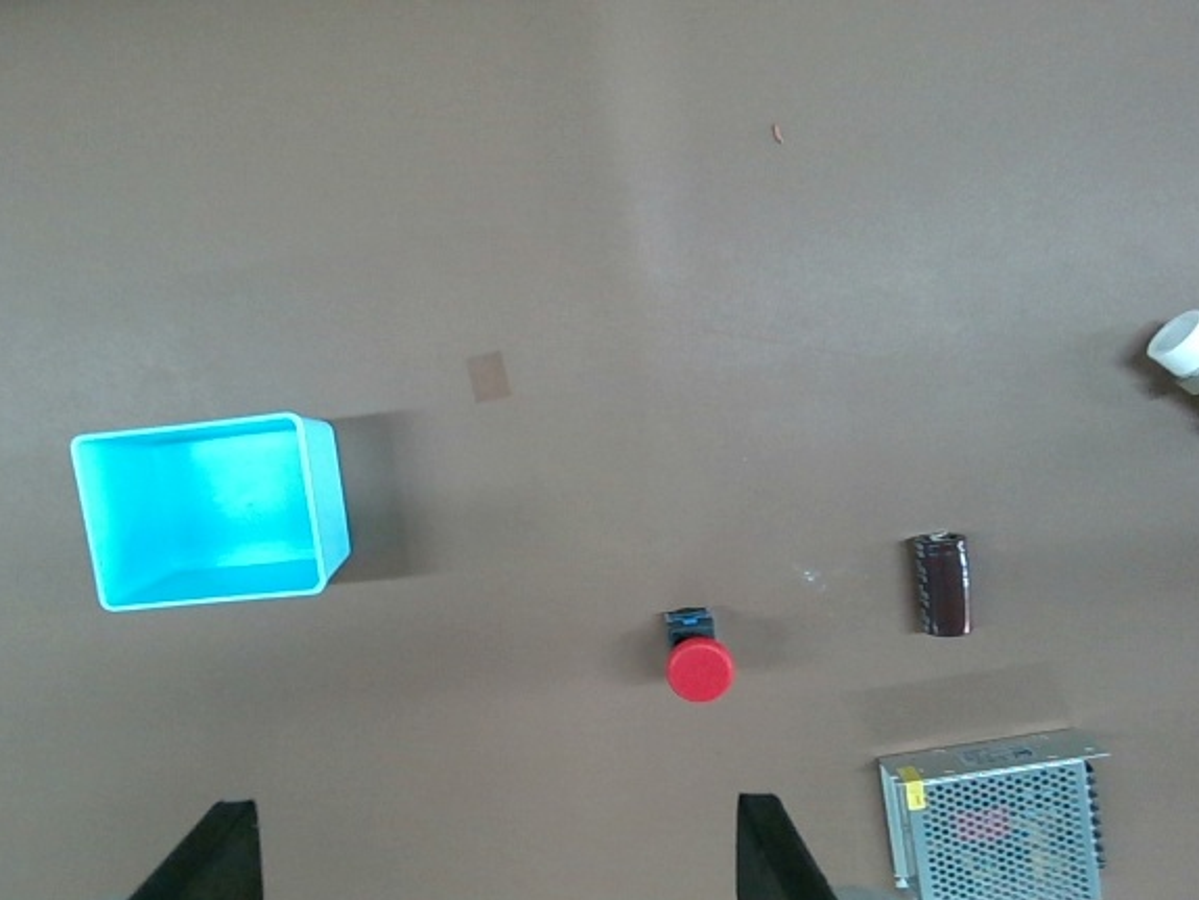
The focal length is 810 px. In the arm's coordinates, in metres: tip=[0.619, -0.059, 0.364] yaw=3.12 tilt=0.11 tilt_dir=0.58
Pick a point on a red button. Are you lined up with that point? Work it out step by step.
Red button: at (698, 662)
Going straight down, the gripper lands at: (592, 517)
Gap right in the image ≈ 0.065 m
Gap up in the image ≈ -0.073 m
Image right, in the arm's axes = (cos(yaw), sin(yaw)) = (cos(3.12), sin(3.12)) = (-1.000, 0.022)
Image up, in the arm's axes = (-sin(yaw), cos(yaw)) = (-0.022, -1.000)
Move = gap right * image right + gap up * image up = 0.065 * (-1.000, 0.022) + (-0.073) * (-0.022, -1.000) = (-0.063, 0.074) m
New position = tip + move = (0.619, -0.059) + (-0.063, 0.074) = (0.556, 0.015) m
Length of the move = sqrt((-0.063)^2 + 0.074^2) = 0.097 m
Lined up (within 0.02 m)? 0.097 >= 0.02, so no
